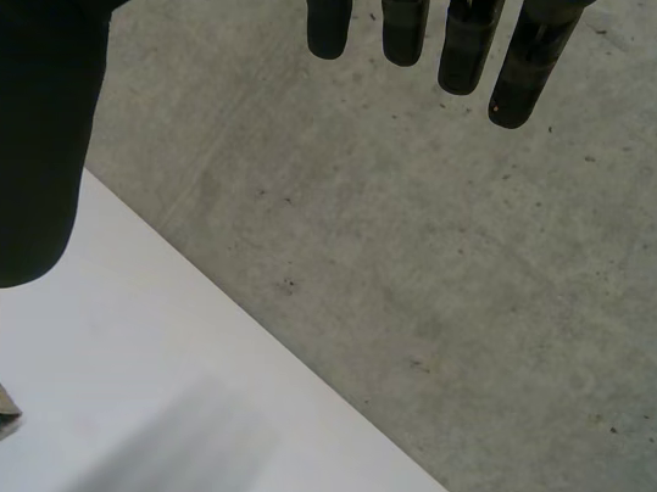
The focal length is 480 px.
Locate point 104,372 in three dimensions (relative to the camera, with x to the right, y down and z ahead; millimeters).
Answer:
(-200, 112, 421)

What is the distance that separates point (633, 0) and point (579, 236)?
27.8 centimetres

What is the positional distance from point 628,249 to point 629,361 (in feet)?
0.45

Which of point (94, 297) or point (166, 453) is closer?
point (166, 453)

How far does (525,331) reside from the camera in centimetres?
62.2

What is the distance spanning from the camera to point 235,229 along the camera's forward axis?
69.1 centimetres

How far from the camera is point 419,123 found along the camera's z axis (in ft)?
2.03

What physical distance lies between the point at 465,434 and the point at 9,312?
1.832 ft

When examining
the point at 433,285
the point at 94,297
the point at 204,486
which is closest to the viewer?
the point at 204,486

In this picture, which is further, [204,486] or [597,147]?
[597,147]

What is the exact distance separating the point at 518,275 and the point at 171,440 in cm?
44.7

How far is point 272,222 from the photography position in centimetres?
67.7

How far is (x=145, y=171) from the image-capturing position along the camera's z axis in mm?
710

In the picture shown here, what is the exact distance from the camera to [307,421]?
1.867ft

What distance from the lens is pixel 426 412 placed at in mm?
663

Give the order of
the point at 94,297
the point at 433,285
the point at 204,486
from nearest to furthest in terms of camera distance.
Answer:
1. the point at 204,486
2. the point at 94,297
3. the point at 433,285

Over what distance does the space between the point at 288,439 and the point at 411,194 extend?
0.33 meters

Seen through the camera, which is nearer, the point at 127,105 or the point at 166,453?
the point at 166,453

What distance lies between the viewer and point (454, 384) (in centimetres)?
65.0

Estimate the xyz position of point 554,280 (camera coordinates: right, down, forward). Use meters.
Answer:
(0.280, 0.043, 0.608)

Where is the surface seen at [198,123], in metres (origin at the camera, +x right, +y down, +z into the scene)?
(-0.189, -0.178, 0.684)

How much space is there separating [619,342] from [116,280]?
2.000 ft

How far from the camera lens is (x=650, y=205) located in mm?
575
